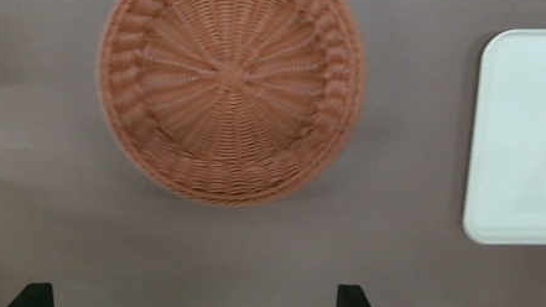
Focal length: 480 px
### gripper axis vs the basket at [232, 71]: inside 3cm? Yes or no?
no

### What depth would a depth sensor at the camera report for the basket at [232, 71]? (in centimetres)
56.7cm

